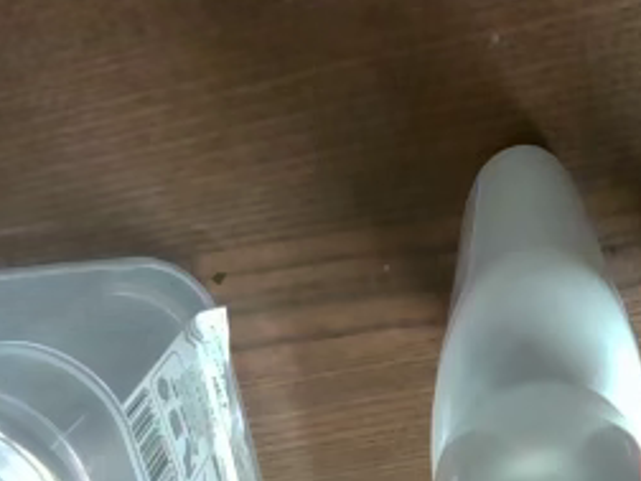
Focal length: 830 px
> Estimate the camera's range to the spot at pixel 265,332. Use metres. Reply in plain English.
From where the picture was taken, the spot at pixel 265,332 is about 0.223 meters away.
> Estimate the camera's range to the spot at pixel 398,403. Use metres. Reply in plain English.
From where the picture was taken, the spot at pixel 398,403 is about 0.221 meters away.
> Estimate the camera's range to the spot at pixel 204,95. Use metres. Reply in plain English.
From where the picture was taken, the spot at pixel 204,95 is about 0.207 meters away.
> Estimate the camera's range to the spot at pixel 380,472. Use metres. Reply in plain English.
From where the picture was taken, the spot at pixel 380,472 is about 0.229 meters away.
